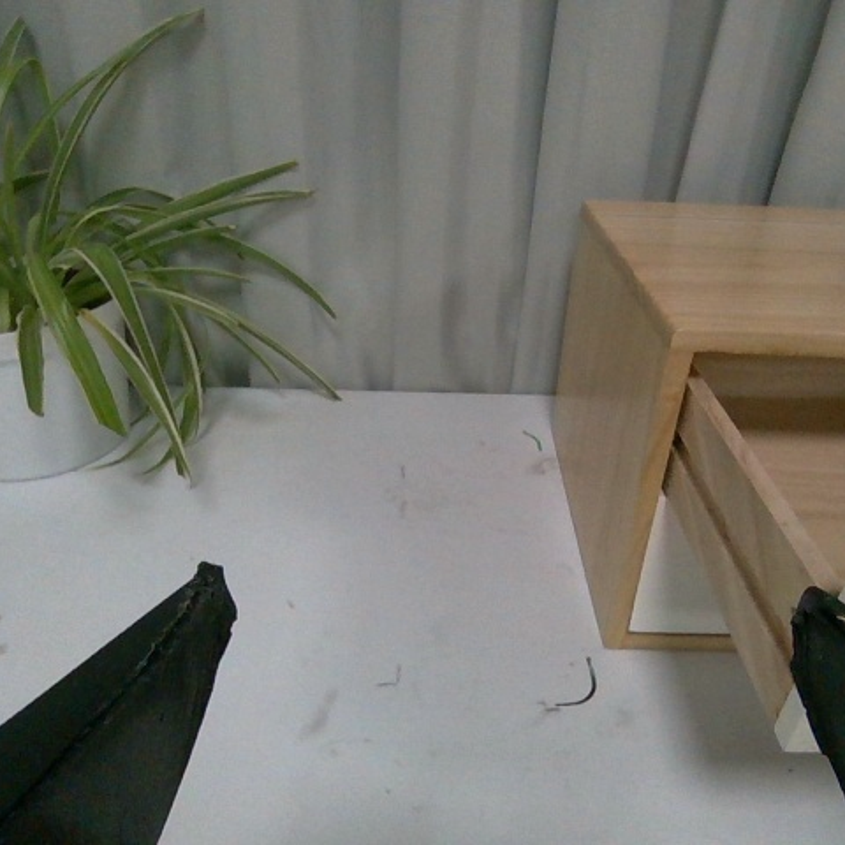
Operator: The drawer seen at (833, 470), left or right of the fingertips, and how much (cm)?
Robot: right: 21.9 cm
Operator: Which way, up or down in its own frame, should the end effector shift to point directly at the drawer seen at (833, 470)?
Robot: down
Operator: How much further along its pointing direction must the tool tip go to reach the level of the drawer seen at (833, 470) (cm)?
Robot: 25.8 cm
